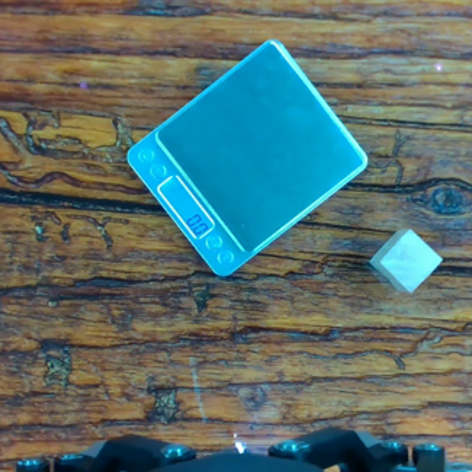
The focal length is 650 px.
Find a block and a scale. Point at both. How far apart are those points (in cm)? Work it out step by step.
Block: at (407, 260), depth: about 41.4 cm
Scale: at (254, 153), depth: about 42.8 cm
Offset across the image: about 11.9 cm
Depth offset = 42.8 - 41.4 = 1.4 cm
Total distance = sqrt(offset across the image^2 + depth offset^2) = sqrt(11.9^2 + 1.4^2) = 12.0 cm
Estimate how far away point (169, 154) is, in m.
0.43
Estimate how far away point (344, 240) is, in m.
0.44
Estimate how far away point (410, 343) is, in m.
0.44
